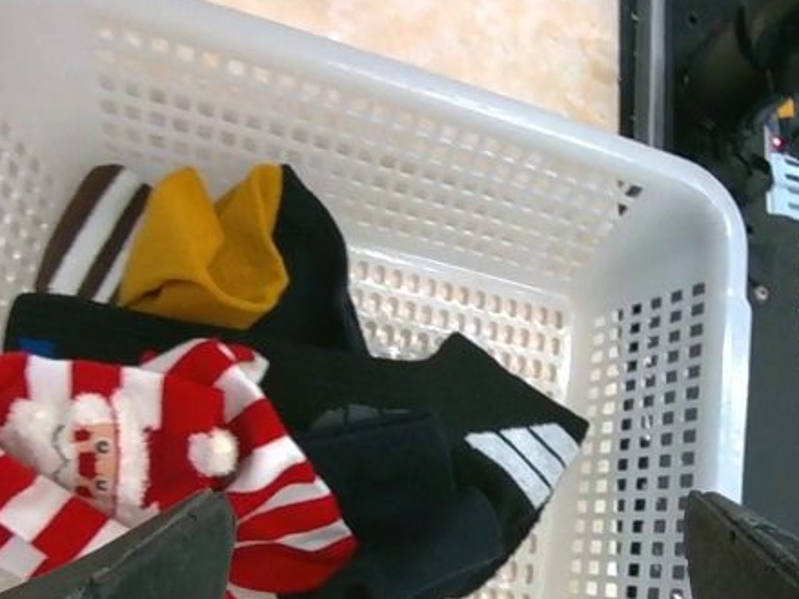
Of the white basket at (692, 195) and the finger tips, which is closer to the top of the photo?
the white basket at (692, 195)
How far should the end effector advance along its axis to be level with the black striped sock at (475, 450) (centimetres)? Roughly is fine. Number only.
14
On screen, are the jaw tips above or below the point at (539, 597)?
above
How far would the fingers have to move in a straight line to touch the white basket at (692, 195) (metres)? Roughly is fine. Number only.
0.28
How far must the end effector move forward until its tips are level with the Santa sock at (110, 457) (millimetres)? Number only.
94
